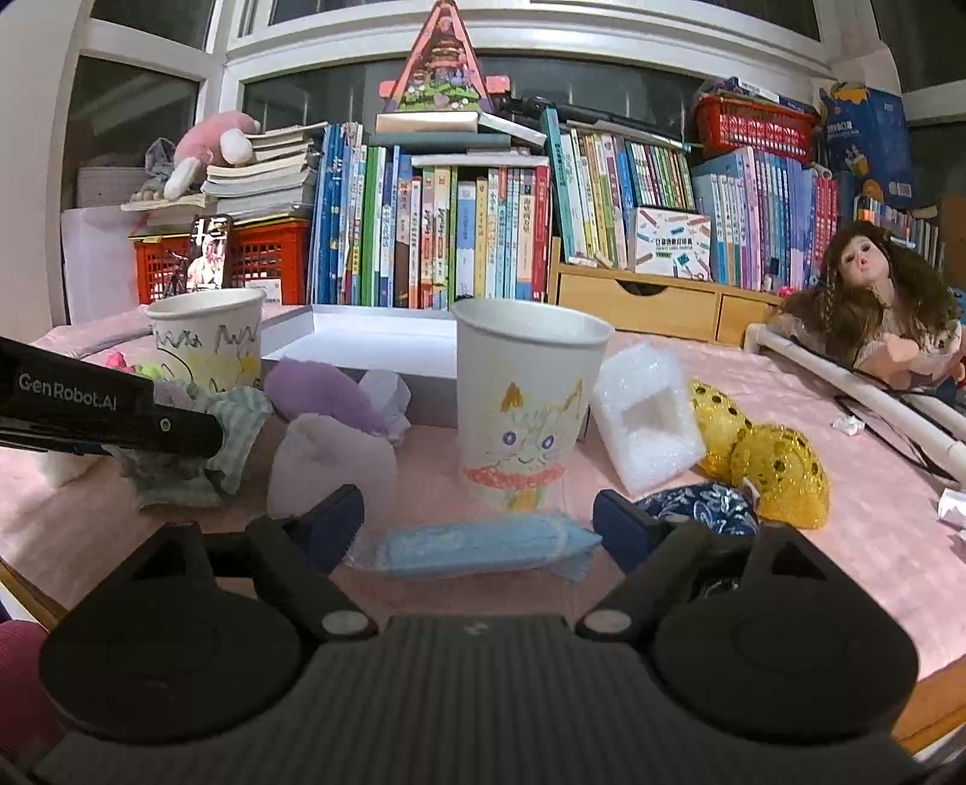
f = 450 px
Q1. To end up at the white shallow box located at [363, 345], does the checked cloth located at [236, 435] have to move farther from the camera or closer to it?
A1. Farther.

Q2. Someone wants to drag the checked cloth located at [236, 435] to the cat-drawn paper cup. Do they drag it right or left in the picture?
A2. Right.

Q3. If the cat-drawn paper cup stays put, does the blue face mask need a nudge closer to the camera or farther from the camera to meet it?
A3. Farther.

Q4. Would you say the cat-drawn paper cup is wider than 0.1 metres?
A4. No.

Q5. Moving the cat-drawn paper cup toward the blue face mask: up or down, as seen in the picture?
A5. Down.

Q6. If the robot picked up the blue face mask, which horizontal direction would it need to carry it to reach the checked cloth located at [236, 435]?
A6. Left.

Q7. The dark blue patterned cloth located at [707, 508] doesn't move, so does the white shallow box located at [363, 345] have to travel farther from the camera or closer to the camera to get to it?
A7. Closer.

